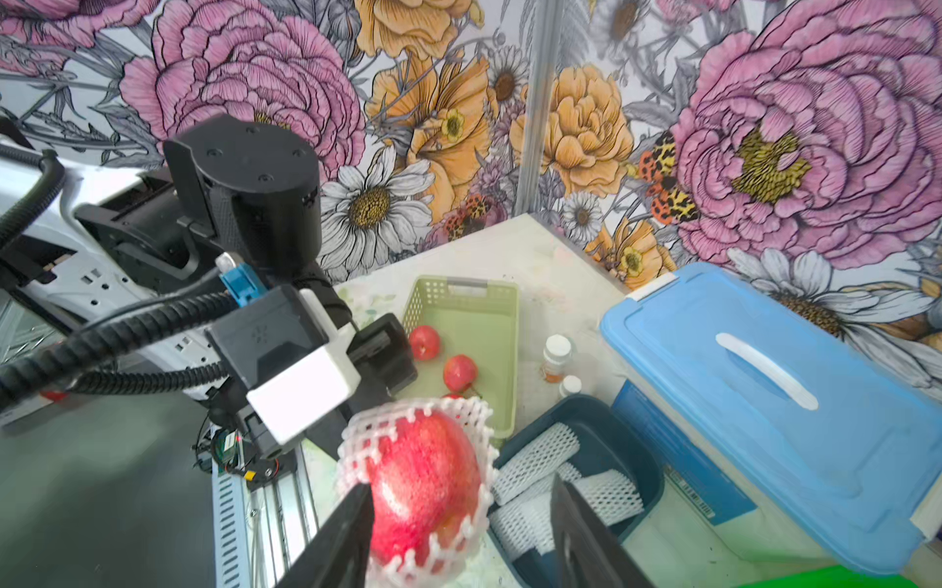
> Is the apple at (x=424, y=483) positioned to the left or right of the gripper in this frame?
The answer is left.
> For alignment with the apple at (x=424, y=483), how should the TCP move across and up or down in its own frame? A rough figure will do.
The gripper should go 0.02 m left and 0.03 m down.
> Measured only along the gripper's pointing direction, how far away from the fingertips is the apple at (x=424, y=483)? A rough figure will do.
0.03 m along the approach axis.
